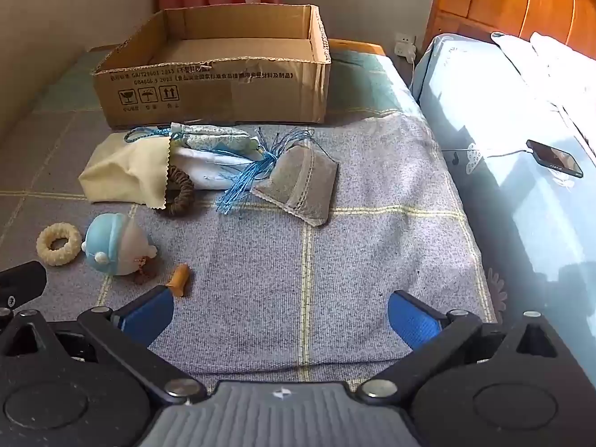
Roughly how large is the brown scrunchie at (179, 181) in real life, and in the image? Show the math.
True size ≈ 3.8 cm
Edge pixels: (178, 216), (182, 170)
Size in the image = √((182 − 178)² + (216 − 170)²) = 46 px
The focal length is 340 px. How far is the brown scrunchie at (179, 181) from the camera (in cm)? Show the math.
Distance = focal length × true size ÷ size in the image = 340 × 3.8 ÷ 46 = 28.1 cm
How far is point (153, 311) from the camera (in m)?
0.12
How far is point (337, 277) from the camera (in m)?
0.24
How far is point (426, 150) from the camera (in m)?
0.33
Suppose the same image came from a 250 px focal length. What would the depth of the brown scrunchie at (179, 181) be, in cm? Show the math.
Distance = focal length × true size ÷ size in the image = 250 × 3.8 ÷ 46 = 20.7 cm
